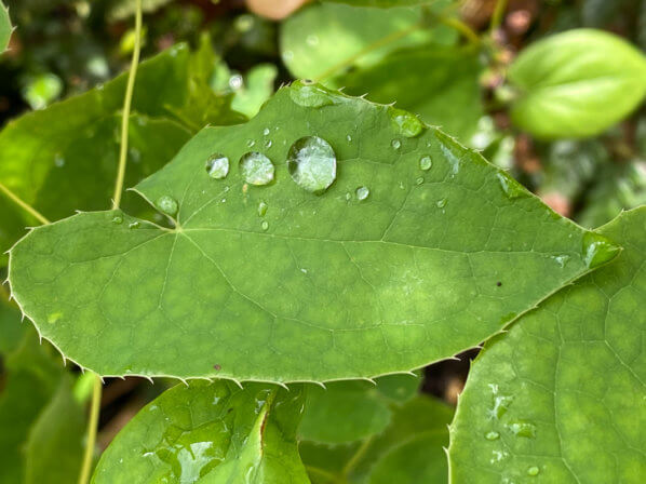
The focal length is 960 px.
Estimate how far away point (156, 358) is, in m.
0.116
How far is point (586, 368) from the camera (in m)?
0.117
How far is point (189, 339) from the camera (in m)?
0.117
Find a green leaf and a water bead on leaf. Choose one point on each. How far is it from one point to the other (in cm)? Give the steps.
Green leaf: pixel (304, 256), depth ≈ 11.8 cm
Water bead on leaf: pixel (312, 164), depth ≈ 11.8 cm
Difference in the image plane ≈ 1.1 cm
Depth difference = 11.8 - 11.8 = 0.0 cm
Straight-line distance = √(difference in the image plane² + depth difference²) = √(1.1² + 0.0²) = 1.1 cm
